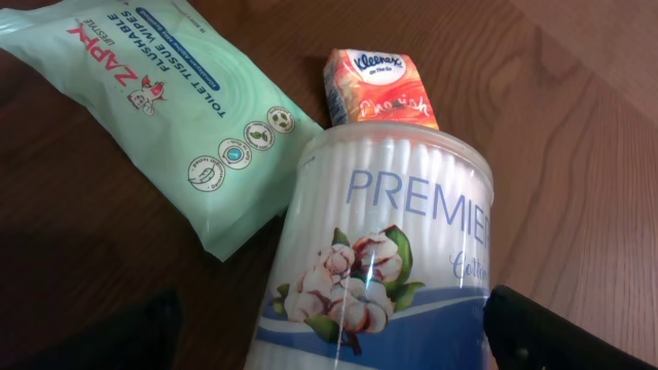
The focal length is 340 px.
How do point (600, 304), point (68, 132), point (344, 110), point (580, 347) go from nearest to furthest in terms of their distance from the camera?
point (580, 347) < point (68, 132) < point (344, 110) < point (600, 304)

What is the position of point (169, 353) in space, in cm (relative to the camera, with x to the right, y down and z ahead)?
(-4.4, 4.5, 8.9)

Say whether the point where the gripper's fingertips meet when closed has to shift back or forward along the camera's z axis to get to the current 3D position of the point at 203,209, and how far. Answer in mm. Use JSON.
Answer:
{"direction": "forward", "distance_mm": 32}

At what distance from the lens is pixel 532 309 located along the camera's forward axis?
76 mm

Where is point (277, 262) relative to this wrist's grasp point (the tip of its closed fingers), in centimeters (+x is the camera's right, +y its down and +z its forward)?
(-1.6, -1.0, 1.0)

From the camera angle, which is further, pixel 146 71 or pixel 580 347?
pixel 146 71

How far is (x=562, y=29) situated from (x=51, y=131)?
459 mm

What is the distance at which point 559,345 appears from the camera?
0.213 feet

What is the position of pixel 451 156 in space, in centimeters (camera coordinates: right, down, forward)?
(3.8, -0.9, 10.5)

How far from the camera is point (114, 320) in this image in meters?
0.070

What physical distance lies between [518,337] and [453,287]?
0.018m

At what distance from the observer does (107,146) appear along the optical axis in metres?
0.145

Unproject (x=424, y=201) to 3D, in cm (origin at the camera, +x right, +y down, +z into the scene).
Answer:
(2.7, 0.5, 9.7)

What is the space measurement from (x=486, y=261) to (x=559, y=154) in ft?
0.758

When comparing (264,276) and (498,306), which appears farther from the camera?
(264,276)

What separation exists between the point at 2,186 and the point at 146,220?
5.1cm

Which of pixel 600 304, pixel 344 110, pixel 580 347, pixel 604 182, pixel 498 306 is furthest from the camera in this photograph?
pixel 604 182

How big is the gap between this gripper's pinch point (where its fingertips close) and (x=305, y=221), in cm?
2.5

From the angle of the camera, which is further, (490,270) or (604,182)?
(604,182)

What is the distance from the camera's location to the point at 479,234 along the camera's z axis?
103 millimetres

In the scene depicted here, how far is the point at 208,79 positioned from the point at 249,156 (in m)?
0.039

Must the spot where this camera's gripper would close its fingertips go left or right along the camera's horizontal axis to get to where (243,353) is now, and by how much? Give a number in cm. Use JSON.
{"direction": "left", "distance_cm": 3.4}

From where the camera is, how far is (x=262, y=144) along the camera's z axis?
0.146 meters

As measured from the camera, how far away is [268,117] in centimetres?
15.4

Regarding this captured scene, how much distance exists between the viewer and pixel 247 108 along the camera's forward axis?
15.0cm

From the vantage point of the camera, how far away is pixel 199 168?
0.426 feet

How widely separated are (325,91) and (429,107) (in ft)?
0.207
